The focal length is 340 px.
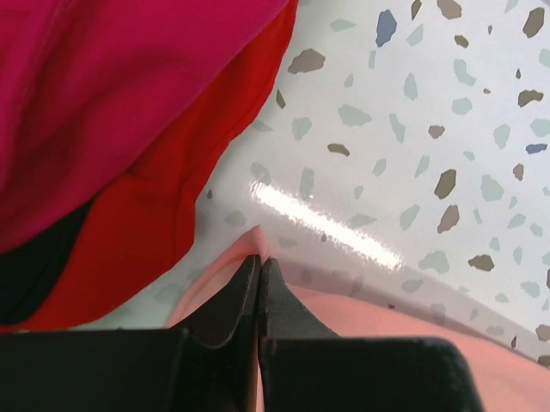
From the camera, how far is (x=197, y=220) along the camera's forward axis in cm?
19.1

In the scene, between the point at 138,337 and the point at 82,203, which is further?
the point at 82,203

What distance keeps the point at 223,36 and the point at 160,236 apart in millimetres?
82

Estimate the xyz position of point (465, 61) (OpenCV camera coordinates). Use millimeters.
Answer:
(116, -93, 208)

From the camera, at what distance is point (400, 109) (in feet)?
0.671

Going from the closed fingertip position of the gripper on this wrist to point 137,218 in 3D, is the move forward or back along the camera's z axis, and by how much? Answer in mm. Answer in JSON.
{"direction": "back", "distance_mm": 20}

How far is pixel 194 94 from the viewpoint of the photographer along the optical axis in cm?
11.1

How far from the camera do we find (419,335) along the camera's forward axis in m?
0.209

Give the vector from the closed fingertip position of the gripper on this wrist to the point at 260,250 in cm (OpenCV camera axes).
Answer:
(-0.3, 0.0, 5.0)

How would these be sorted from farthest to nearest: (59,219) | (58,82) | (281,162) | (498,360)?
1. (498,360)
2. (281,162)
3. (59,219)
4. (58,82)

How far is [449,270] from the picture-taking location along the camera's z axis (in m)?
0.219

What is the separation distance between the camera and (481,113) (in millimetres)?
213

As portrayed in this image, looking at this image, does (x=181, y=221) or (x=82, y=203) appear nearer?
(x=82, y=203)

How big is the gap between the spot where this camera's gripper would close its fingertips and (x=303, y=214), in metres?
0.060

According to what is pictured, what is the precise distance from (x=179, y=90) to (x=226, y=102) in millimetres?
48

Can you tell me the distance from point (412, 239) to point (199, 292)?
0.444 ft

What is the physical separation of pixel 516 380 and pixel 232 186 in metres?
0.225

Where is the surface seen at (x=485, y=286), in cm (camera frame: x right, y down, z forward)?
(13.8, 5.2, 22.4)

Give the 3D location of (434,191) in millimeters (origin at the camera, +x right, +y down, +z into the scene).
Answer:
(98, -11, 212)

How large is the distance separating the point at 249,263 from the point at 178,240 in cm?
4.3

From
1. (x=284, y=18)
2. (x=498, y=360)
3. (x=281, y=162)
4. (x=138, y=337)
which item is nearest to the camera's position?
(x=138, y=337)

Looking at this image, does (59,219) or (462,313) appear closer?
(59,219)

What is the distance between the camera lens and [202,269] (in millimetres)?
193

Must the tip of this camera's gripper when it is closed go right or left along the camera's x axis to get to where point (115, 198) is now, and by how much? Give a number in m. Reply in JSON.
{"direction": "left", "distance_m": 0.050}

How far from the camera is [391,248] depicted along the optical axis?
21.1 cm

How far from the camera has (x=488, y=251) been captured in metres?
0.222

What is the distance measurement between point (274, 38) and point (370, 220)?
0.117m
